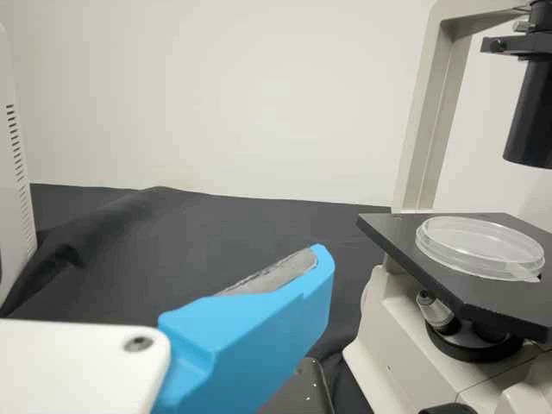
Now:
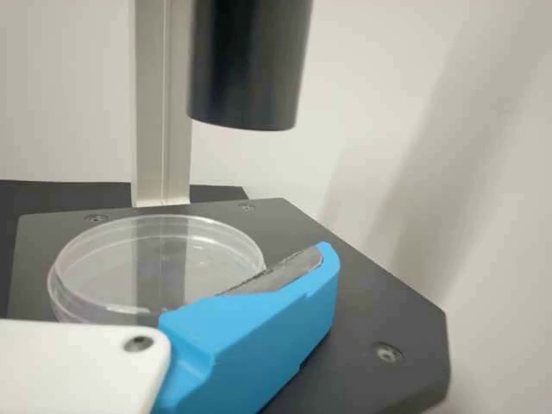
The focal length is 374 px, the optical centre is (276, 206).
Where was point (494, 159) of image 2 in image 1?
out of view
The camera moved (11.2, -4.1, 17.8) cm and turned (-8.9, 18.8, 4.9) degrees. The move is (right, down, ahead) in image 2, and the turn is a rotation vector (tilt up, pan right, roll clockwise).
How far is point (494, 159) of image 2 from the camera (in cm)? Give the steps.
Same point in image 1: out of view, so can't triangulate
Depth by eye ≈ 30.0 cm
